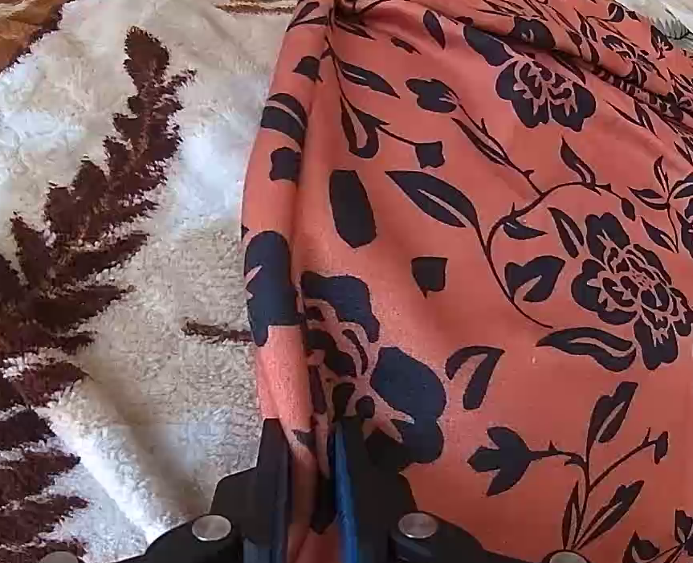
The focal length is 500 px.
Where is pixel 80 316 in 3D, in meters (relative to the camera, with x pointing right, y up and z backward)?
(-0.074, -0.009, -0.123)

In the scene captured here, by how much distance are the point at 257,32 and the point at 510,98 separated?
117 mm

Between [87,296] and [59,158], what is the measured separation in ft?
0.176

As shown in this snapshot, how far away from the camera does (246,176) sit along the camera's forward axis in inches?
5.56

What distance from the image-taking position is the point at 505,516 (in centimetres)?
12.6

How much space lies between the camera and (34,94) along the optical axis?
0.149m

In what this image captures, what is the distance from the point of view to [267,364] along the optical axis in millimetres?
115

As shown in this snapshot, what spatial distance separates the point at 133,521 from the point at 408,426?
0.077 metres

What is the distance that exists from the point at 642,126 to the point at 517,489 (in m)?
0.236

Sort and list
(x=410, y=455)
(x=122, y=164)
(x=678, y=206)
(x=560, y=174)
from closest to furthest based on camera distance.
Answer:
(x=410, y=455), (x=122, y=164), (x=560, y=174), (x=678, y=206)

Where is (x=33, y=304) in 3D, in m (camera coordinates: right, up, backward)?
(-0.087, -0.006, -0.117)

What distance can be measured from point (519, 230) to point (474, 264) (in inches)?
1.13

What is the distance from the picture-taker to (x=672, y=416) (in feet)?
0.528

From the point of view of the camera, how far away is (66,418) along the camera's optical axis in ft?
0.347

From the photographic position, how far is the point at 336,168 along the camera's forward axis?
0.503 ft

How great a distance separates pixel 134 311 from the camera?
0.129 metres

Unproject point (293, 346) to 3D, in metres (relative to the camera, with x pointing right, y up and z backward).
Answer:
(-0.013, -0.015, -0.116)

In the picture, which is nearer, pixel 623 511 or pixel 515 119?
pixel 623 511

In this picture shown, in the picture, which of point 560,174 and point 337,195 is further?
point 560,174

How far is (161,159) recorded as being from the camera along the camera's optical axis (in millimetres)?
150

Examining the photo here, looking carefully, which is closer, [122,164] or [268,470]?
[268,470]

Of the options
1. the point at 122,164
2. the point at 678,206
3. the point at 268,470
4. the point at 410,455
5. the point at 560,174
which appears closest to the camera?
the point at 268,470

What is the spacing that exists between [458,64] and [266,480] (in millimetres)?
197
